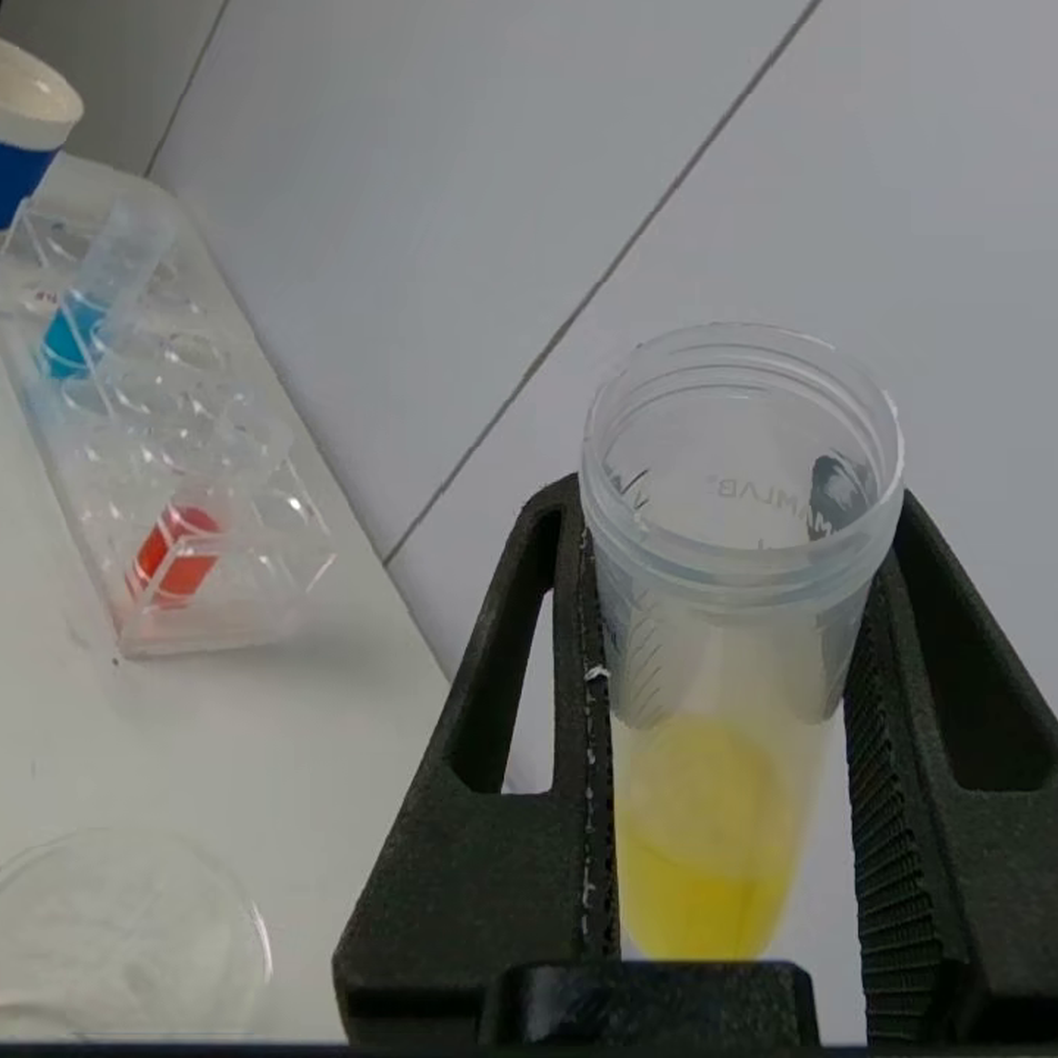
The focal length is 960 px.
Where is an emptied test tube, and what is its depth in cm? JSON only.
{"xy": [131, 244], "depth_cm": 45.5}
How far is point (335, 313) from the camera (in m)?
0.623
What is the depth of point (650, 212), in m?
0.482
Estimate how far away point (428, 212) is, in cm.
57.2
